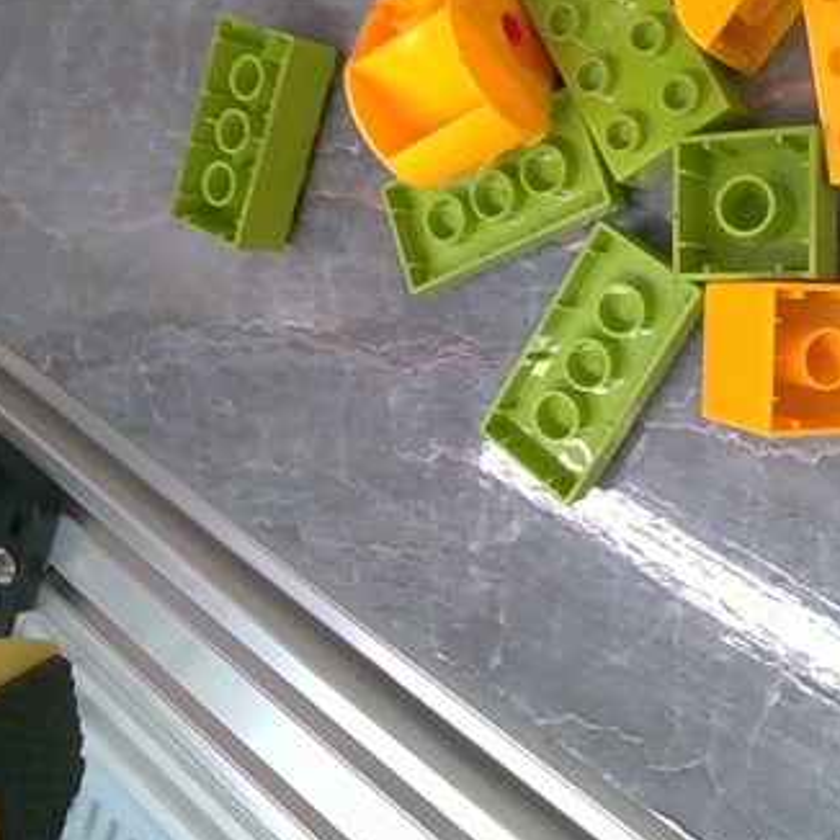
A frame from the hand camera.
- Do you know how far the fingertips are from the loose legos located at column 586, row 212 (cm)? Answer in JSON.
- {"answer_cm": 16.2}
